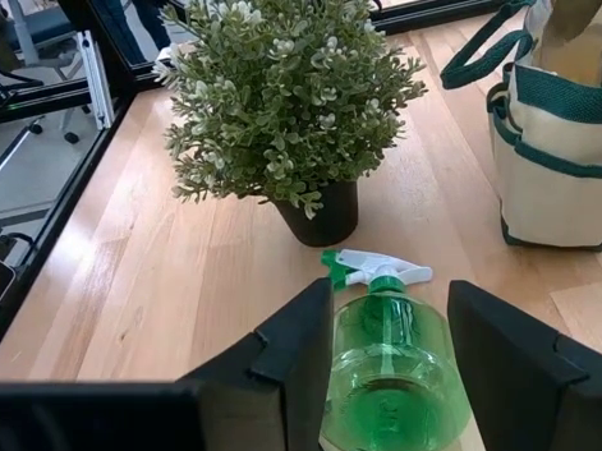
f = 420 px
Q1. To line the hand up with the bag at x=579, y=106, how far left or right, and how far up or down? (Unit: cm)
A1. right: 11.2, then up: 3.9

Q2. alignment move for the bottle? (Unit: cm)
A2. right: 1.0, then down: 10.1

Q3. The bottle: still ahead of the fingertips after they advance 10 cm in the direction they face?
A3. no

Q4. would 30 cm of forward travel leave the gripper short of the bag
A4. no

